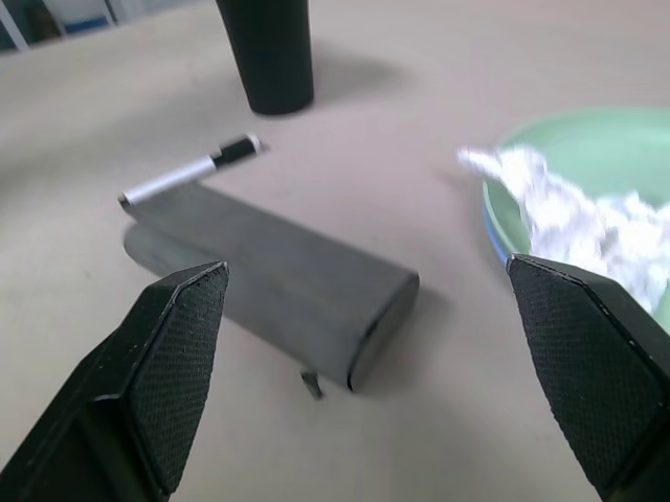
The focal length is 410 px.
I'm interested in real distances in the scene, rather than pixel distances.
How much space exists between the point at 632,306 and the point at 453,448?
109 mm

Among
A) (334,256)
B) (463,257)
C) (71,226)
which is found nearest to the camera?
(334,256)

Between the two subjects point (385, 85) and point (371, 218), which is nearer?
point (371, 218)

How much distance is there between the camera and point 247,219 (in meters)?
0.220

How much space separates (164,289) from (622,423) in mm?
79

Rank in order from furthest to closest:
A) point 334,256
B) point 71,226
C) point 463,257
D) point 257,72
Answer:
point 257,72
point 71,226
point 463,257
point 334,256

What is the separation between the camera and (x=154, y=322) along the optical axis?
6.7 cm

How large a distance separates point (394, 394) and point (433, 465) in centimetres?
3.2

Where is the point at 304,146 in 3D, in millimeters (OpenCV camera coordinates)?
(-20, -83, 328)

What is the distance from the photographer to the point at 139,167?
33.2 cm

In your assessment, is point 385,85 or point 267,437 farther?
point 385,85

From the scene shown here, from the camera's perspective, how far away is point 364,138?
12.88 inches

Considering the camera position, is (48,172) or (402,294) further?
(48,172)

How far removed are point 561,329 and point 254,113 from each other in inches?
13.41

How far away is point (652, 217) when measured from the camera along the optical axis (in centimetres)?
19.4

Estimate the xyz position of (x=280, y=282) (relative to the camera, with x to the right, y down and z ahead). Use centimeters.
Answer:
(-2.2, 1.4, 18.3)

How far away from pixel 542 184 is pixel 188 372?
6.86 inches

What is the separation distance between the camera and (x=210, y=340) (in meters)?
0.090

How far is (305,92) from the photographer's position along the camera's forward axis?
1.195ft

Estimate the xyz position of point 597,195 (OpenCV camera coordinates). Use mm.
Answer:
(154, -32, 236)

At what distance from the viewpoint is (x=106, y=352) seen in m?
0.062

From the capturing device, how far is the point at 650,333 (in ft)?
0.206

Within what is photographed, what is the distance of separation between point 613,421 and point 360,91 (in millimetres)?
371
